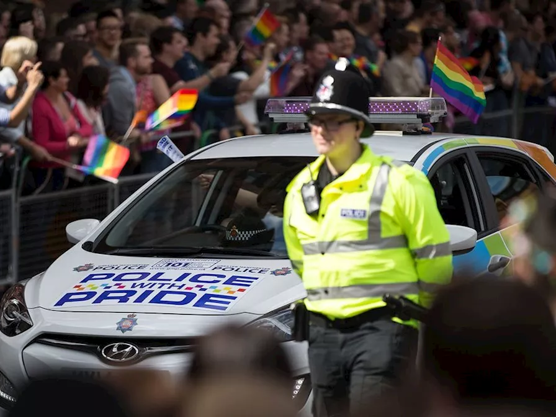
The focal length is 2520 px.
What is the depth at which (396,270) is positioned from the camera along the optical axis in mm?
9244

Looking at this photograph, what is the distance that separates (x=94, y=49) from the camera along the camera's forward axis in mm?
21616

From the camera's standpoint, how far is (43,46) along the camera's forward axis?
20.2m

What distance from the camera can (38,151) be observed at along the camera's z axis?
19064 millimetres

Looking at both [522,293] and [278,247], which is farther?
[278,247]

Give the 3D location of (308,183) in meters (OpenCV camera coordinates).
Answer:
(0.12, -0.09, 9.70)

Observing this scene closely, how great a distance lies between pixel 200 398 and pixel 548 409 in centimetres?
89

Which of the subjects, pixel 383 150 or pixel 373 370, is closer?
pixel 373 370

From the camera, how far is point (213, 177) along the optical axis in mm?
13871

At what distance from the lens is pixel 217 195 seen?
13840 mm

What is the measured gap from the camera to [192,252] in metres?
12.6

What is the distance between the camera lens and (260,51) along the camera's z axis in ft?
84.8

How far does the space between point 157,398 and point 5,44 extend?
1503cm

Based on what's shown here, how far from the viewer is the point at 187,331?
35.4 ft

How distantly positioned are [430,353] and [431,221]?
4.26 metres

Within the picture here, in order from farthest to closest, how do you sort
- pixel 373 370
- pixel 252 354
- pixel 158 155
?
pixel 158 155
pixel 373 370
pixel 252 354

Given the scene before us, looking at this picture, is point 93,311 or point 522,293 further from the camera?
point 93,311

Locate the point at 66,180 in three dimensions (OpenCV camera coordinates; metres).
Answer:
(-1.65, -0.22, 19.65)

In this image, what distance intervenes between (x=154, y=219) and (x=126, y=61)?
6.97m

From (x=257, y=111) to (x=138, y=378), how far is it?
19929 mm

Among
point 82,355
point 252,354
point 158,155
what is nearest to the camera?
point 252,354

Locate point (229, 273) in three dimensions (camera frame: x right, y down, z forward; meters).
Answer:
(-0.23, 0.31, 11.73)

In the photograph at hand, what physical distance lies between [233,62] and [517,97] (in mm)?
8607
